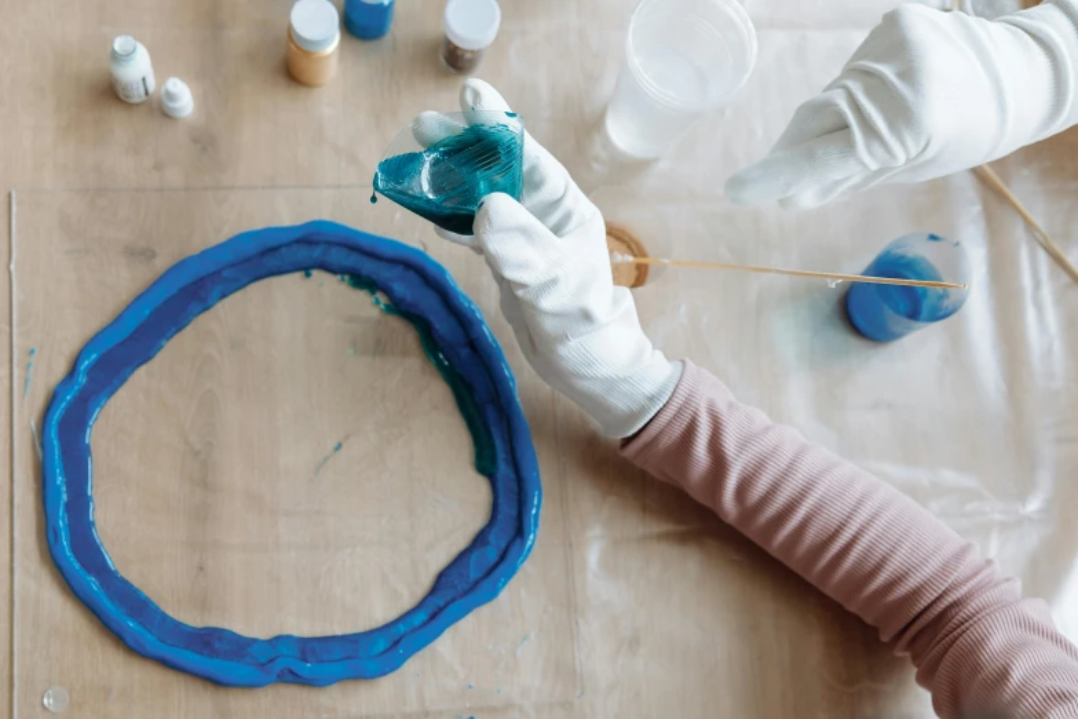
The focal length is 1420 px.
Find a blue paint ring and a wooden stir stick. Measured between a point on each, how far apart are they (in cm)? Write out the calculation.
Blue paint ring: pixel (171, 317), depth ≈ 81.4 cm
Wooden stir stick: pixel (789, 273), depth ≈ 82.6 cm
Offset in the image plane ≈ 35.8 cm
Depth offset = 82.6 − 81.4 = 1.2 cm
Straight-line distance = √(offset in the image plane² + depth offset²) = √(35.8² + 1.2²) = 35.8 cm
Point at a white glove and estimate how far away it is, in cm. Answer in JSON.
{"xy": [569, 292], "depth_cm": 74.6}
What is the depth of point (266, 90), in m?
0.861
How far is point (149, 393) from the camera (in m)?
0.807
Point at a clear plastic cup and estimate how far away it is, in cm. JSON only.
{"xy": [909, 300], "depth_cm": 86.4}
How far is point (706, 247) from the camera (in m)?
0.885
